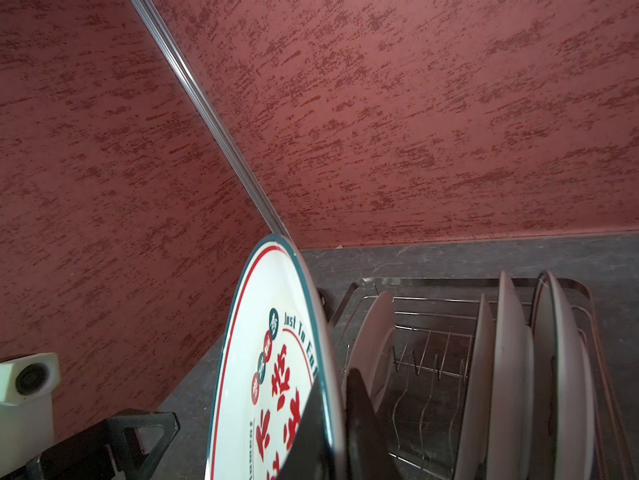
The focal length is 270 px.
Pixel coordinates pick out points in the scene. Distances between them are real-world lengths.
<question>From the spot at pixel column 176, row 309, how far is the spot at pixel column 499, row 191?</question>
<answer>It's about 81.1 centimetres.</answer>
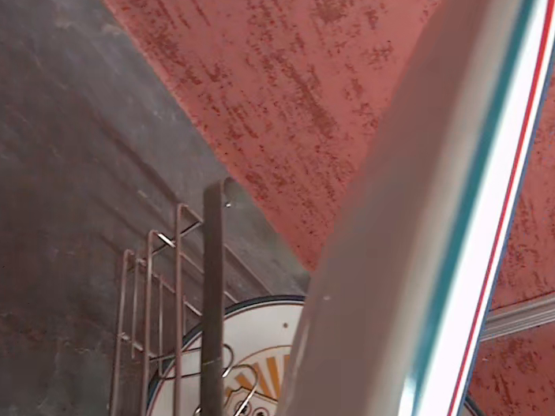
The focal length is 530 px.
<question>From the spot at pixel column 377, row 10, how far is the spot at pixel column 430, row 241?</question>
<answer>It's about 54.3 centimetres.</answer>
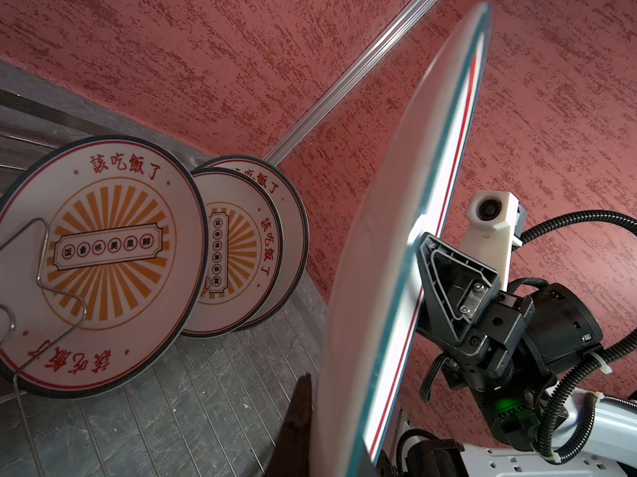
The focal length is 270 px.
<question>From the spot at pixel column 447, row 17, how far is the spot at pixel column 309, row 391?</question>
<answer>It's about 92.7 centimetres.</answer>
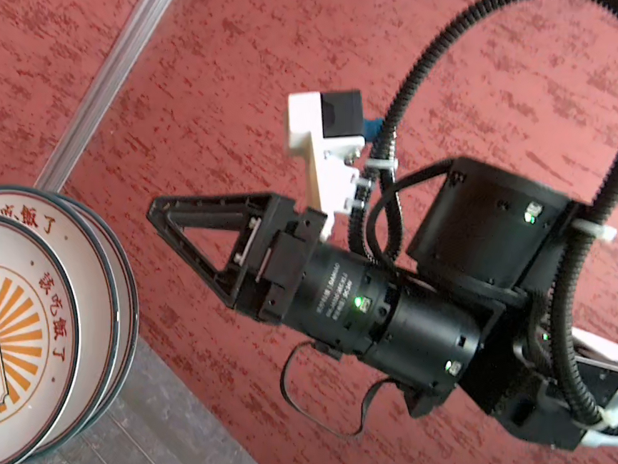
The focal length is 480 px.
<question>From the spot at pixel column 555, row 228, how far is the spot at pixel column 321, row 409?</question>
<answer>It's about 54.7 centimetres.</answer>
